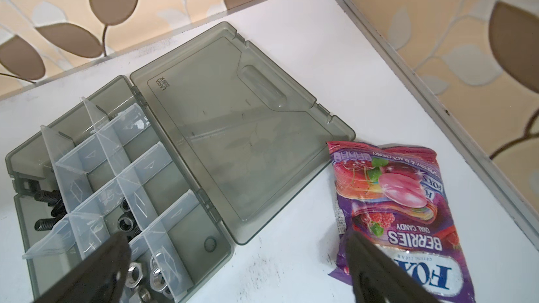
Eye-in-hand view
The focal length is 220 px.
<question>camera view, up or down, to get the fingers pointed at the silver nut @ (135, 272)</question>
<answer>down</answer>
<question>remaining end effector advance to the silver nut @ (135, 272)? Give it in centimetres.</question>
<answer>~10.0cm</answer>
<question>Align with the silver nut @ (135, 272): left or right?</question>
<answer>left</answer>
